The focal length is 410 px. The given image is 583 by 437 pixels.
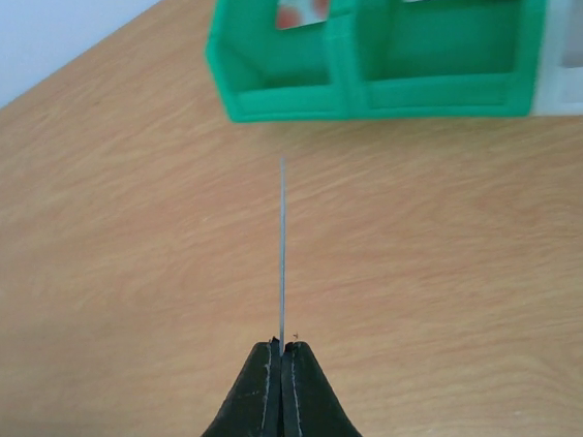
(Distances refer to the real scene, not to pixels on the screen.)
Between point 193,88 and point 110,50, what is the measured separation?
0.590 ft

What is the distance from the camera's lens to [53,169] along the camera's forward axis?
54.5cm

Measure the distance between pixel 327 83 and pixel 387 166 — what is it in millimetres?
98

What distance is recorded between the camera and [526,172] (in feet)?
0.93

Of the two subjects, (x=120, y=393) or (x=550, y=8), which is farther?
(x=120, y=393)

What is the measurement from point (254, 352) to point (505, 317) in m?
0.24

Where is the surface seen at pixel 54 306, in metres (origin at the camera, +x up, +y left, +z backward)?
(-0.109, 0.294, -0.491)

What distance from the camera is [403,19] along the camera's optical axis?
339 mm

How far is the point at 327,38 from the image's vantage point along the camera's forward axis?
0.28m

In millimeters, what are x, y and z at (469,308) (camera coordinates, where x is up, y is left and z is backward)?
(-62, -123, -284)

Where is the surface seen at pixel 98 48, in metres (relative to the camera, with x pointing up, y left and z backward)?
(0.236, 0.266, -0.549)

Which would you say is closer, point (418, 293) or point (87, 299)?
point (418, 293)

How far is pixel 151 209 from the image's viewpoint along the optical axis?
44.3cm

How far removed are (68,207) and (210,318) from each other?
10.70 inches

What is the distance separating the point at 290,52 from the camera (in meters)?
0.39

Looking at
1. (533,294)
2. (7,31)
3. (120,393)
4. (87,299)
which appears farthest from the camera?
(7,31)

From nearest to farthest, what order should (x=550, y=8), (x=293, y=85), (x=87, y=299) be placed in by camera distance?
(x=550, y=8) → (x=293, y=85) → (x=87, y=299)

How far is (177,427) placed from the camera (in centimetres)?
37.5

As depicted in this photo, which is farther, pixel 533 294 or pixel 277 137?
pixel 277 137

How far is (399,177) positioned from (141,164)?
29.7 centimetres

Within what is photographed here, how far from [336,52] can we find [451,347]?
0.22 m

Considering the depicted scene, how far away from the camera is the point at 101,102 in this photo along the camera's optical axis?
0.52 metres

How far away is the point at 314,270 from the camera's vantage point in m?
0.34
